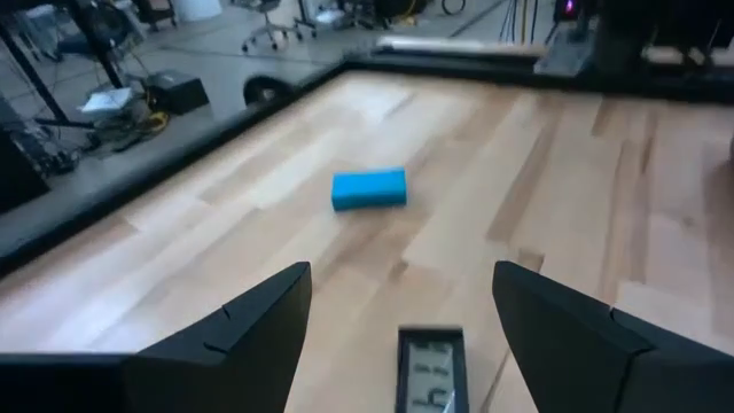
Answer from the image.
[request] Would a camera move just long enough to touch the rectangle be too short to touch the teal block near (369, 189)?
[reply] yes
[request] If an ultrasonic sensor beside the lens pinged both, which echo would return first: the rectangle or the teal block near (369, 189)?
[reply] the rectangle
[request] Scanning the photo from top to bottom, do you reach the teal block near (369, 189) before the rectangle?
[reply] yes
